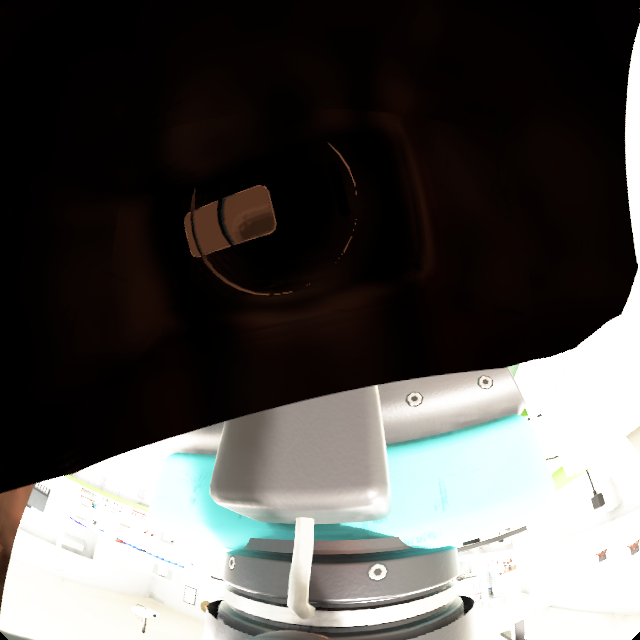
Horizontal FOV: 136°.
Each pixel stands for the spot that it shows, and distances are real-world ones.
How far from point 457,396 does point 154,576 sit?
708.2 cm

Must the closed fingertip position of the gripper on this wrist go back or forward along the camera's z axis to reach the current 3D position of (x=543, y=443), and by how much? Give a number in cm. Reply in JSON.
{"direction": "forward", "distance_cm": 17.8}

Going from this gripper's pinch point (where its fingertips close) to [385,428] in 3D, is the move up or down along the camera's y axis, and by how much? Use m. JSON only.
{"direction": "down", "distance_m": 0.043}

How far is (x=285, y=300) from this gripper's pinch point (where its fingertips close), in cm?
9.9

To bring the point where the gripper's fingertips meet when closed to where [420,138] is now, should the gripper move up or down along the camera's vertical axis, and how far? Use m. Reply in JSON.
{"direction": "up", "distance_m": 0.017}

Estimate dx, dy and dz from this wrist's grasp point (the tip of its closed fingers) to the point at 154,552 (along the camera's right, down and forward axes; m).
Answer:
(-1.651, 2.323, 1.430)

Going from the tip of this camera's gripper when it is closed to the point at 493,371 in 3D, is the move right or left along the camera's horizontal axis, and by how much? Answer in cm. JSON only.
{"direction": "right", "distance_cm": 4.0}

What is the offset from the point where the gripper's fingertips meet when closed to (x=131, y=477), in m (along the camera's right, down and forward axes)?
(-1.978, 1.661, 1.828)

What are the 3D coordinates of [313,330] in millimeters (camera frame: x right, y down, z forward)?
(-1, 2, 42)

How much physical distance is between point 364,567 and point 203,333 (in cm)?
6.1

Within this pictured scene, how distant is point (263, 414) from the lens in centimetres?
4.9

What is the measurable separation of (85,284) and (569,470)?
0.378 metres

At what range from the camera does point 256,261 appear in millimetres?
62

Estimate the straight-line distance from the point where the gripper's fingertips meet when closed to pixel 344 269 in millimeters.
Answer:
99

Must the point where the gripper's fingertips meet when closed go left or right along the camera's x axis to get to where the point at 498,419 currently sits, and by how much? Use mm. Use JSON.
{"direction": "right", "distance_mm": 36}

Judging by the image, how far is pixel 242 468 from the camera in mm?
41

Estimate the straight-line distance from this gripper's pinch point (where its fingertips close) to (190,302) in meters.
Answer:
0.102

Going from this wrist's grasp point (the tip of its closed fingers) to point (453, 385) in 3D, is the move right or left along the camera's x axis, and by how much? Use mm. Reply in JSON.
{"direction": "right", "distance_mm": 28}

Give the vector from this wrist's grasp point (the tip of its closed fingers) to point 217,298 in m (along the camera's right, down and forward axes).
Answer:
(-0.035, 0.010, -0.093)

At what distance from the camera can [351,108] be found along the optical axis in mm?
42
